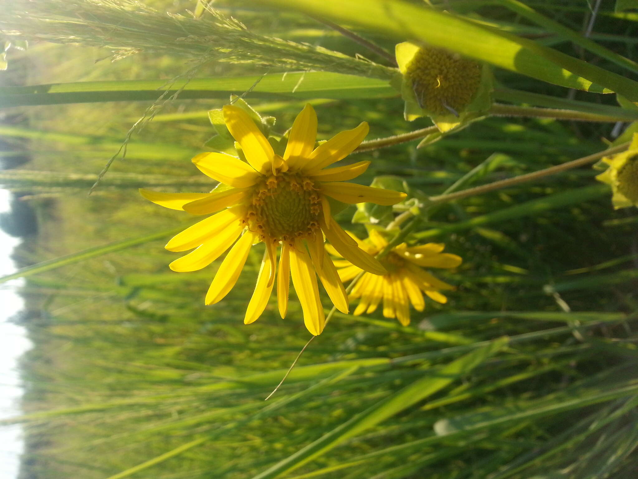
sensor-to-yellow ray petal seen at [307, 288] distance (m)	0.160
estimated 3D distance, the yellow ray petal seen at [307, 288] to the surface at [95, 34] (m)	0.081
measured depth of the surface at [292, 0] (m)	0.086
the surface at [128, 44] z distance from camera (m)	0.118
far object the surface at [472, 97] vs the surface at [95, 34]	surface at [472, 97]
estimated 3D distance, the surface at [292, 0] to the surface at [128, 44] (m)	0.047
